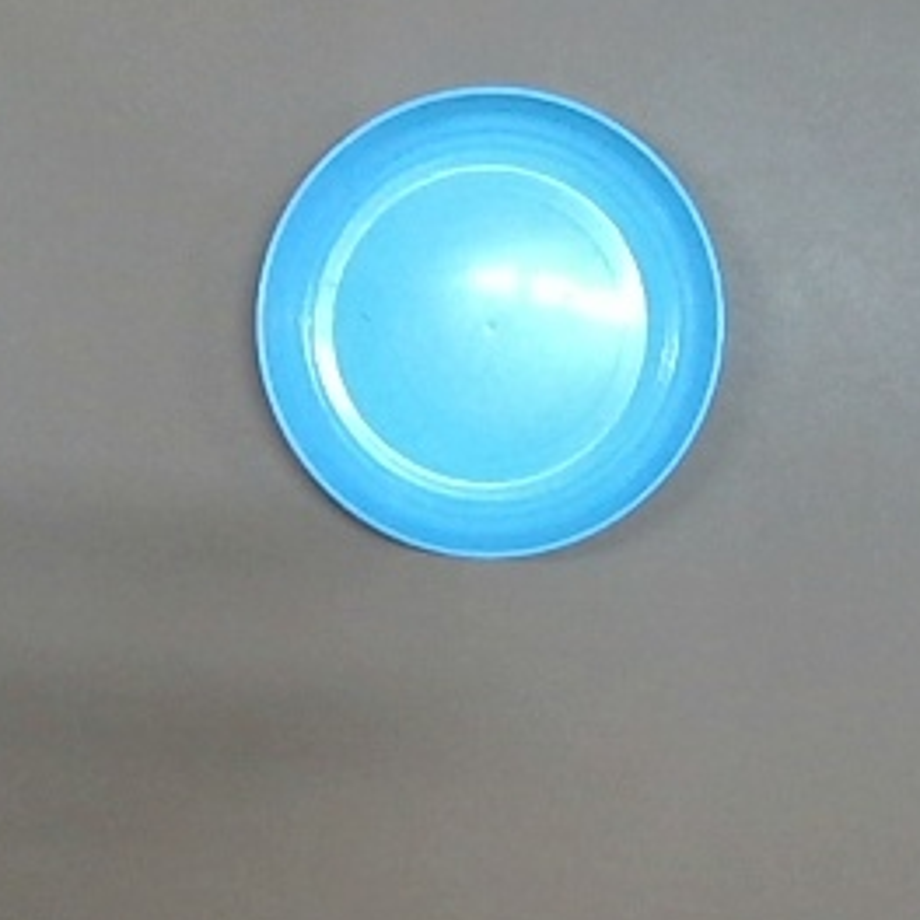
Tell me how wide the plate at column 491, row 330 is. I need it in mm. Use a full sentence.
The plate at column 491, row 330 measures 199mm across.
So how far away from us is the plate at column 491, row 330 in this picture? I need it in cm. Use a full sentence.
The plate at column 491, row 330 lies at roughly 59.2cm from the camera.
